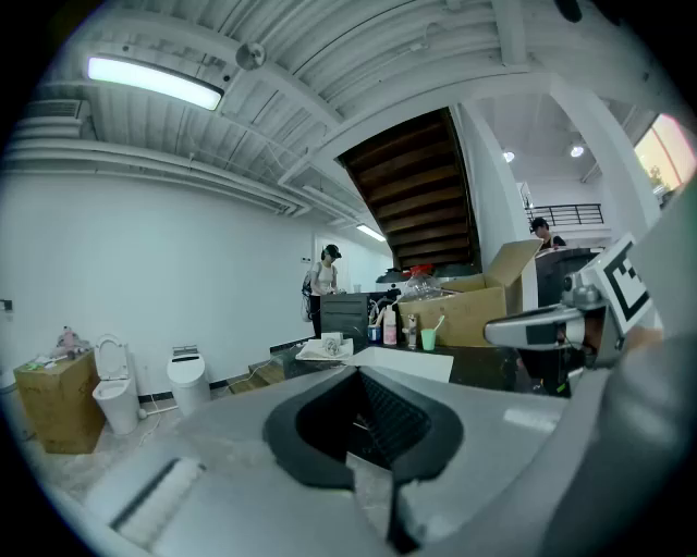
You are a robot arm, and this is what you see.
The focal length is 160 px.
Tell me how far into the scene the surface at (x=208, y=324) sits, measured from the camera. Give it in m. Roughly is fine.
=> 1.55 metres
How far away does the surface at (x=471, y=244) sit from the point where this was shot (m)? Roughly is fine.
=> 2.05 metres
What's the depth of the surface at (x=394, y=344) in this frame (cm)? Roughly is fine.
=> 84 centimetres
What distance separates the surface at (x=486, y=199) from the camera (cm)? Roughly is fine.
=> 118 centimetres
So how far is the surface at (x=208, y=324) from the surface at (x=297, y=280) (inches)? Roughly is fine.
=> 59 inches
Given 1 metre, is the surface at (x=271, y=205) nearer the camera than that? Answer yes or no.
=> No
